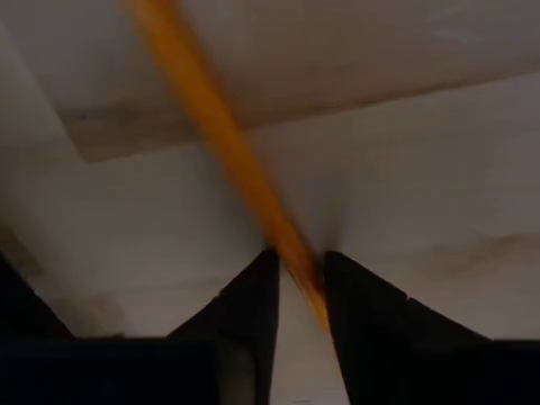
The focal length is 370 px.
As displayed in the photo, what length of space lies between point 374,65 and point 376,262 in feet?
0.181

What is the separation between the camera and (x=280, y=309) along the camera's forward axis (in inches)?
4.41

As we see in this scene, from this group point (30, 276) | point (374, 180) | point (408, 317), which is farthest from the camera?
point (30, 276)

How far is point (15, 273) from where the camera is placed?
0.362ft

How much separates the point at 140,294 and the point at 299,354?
57 millimetres

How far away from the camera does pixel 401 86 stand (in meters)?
0.074

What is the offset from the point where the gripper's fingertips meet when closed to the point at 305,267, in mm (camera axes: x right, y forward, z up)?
(-1, -9, 2)

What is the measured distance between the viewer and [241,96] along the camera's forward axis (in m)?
0.077

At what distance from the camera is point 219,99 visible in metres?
0.078

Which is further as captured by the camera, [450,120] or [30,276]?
[30,276]

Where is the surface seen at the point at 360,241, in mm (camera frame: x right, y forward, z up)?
(24, 98, -10)

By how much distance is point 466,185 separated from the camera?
88mm

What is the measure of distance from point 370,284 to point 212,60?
58mm

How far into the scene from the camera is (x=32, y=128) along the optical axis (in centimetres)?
8.5

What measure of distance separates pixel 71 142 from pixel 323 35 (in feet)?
0.202

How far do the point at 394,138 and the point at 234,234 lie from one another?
47 mm

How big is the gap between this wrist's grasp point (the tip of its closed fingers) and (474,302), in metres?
0.053

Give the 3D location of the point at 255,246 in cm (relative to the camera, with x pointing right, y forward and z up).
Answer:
(-0.4, 10.0, -1.2)

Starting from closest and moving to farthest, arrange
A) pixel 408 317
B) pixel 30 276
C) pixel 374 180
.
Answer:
pixel 408 317 < pixel 374 180 < pixel 30 276

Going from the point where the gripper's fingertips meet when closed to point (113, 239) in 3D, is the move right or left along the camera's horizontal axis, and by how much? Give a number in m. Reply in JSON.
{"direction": "left", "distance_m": 0.054}

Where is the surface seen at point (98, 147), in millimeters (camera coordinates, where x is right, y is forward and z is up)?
(-40, 86, 13)

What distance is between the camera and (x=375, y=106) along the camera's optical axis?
0.077m

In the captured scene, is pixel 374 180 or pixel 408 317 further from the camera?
pixel 374 180

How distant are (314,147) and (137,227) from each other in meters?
0.052

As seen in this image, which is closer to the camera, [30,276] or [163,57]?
[163,57]

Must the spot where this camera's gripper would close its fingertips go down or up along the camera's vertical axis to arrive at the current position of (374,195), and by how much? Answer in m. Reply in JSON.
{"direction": "up", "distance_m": 0.022}

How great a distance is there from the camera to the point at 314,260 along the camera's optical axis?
101mm
